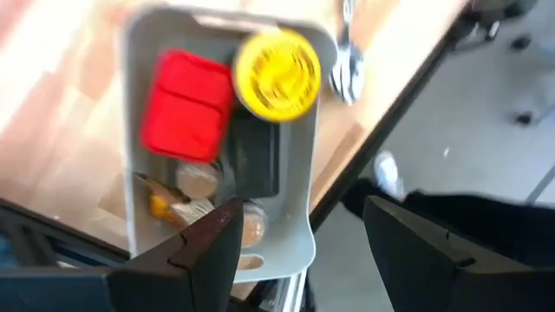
<question>Would the red two-compartment container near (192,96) remain out ahead of the end effector after it moves 0.03 m forward?
A. No
B. Yes</question>
<answer>B. Yes</answer>
<question>Where's the red two-compartment container relative to the claw, left or right?
A. right
B. left</question>
<answer>B. left</answer>
<question>In the wrist camera image, does the gripper need to move up or down to point straight at the red two-compartment container?
A. up
B. down</question>
<answer>A. up</answer>
